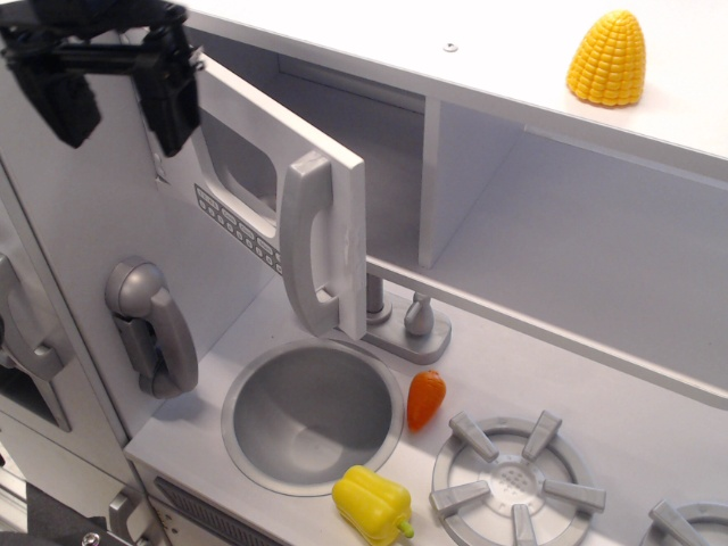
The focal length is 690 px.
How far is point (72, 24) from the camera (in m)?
0.285
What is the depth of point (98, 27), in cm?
28.4
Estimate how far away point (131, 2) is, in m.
0.293
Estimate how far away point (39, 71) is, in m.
0.311
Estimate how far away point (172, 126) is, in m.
0.311
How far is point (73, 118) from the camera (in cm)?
33.8
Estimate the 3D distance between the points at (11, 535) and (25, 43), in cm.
20.8
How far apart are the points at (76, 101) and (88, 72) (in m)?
0.031
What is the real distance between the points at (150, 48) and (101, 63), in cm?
3.1
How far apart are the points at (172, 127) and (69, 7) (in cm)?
6.2
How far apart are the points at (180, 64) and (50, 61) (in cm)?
6.8
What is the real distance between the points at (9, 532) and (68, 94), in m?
0.197
